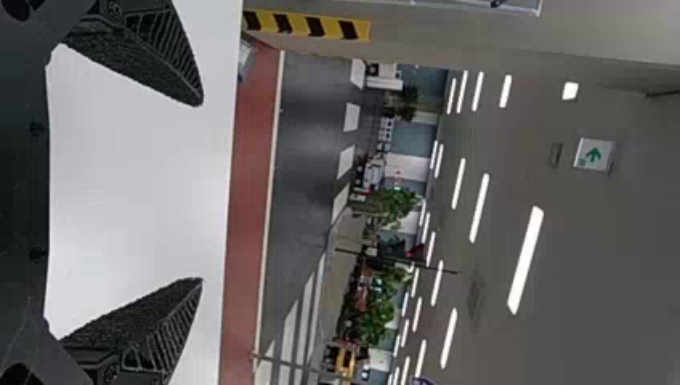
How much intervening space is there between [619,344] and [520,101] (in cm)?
366.5

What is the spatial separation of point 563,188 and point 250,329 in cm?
329.1

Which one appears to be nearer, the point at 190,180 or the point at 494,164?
the point at 190,180

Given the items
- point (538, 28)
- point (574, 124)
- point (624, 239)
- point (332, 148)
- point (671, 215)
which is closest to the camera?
point (538, 28)

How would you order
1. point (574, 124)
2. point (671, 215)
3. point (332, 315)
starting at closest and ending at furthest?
point (671, 215), point (574, 124), point (332, 315)

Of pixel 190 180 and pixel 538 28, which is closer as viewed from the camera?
pixel 190 180

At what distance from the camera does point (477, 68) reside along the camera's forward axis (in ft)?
7.640

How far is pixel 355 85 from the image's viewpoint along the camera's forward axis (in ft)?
22.820

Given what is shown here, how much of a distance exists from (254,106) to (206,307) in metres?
2.215

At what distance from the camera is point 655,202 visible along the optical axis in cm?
216.4

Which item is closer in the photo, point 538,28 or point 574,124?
point 538,28

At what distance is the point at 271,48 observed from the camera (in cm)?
265.9

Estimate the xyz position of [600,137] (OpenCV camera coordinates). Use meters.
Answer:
(2.164, -0.448, 2.858)

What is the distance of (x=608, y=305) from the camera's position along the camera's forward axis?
2.426m

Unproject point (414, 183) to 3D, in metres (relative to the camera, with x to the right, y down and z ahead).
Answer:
(2.825, -0.280, 13.217)

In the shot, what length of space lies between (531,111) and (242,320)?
4270mm

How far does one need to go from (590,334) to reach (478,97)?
6198mm

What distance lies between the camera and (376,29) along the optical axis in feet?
6.133

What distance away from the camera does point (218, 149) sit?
0.491 meters

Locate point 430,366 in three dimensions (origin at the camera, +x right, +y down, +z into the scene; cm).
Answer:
(199.6, 387.7, 762.3)

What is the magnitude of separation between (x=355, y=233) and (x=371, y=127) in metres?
3.588

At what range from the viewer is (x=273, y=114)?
293.0cm

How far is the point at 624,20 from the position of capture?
64.50 inches
